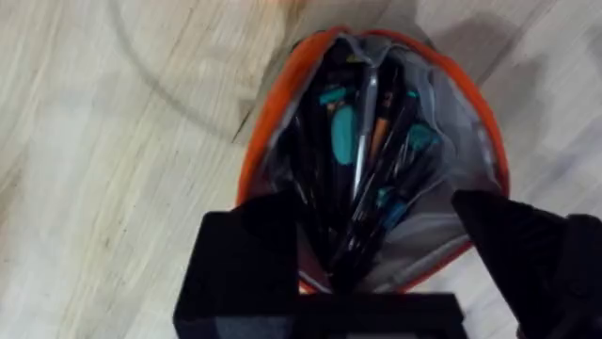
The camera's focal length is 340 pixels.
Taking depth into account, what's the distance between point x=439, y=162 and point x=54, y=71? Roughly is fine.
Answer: I'd say 11 in.
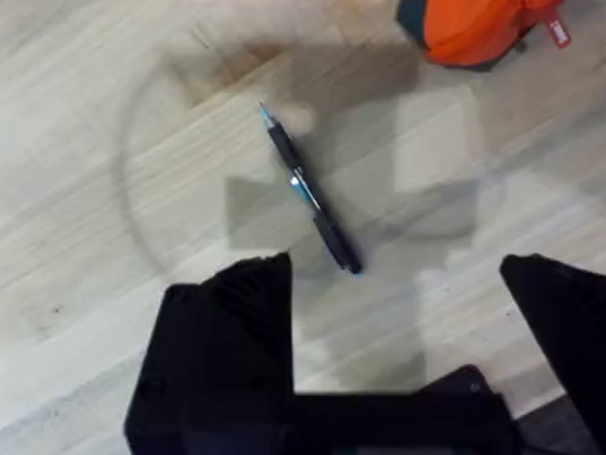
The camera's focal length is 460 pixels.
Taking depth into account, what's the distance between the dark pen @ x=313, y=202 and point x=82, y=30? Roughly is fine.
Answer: I'd say 8 in.
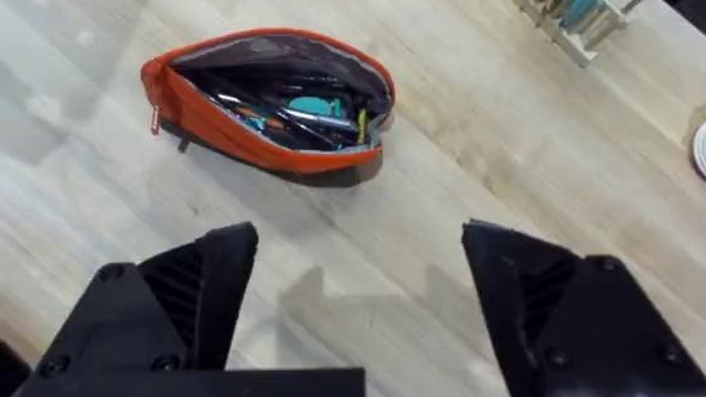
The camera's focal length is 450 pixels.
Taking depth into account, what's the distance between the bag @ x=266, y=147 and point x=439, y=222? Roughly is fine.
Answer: I'd say 8 in.
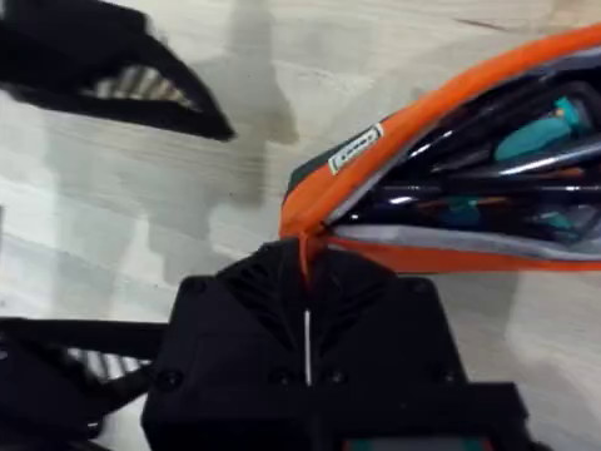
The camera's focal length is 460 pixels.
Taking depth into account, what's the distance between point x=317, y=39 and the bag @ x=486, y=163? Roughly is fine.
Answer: I'd say 5 in.
